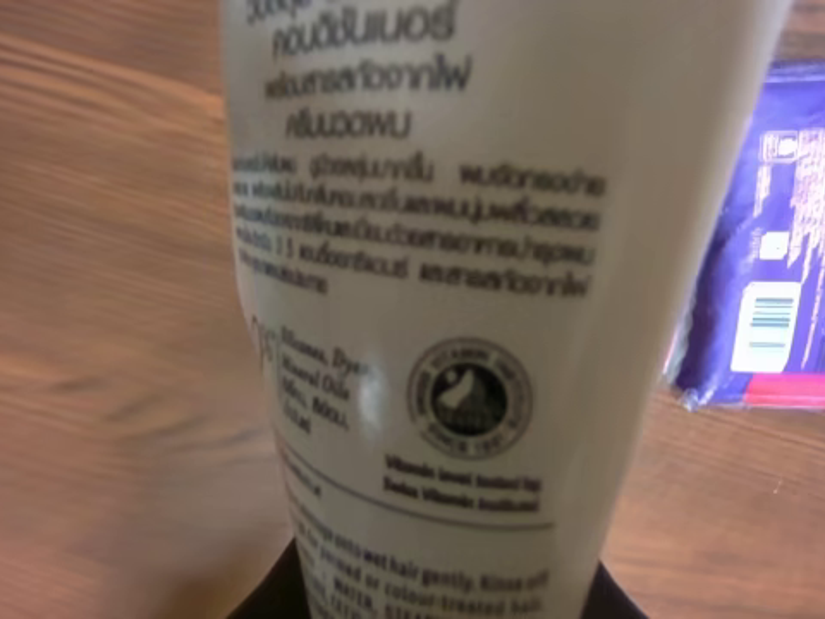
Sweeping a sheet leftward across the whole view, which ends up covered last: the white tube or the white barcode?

the white tube

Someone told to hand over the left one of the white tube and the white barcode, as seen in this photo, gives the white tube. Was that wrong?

no

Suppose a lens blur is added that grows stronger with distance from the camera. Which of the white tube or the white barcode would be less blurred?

the white tube

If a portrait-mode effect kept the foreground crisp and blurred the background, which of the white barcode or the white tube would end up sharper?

the white tube

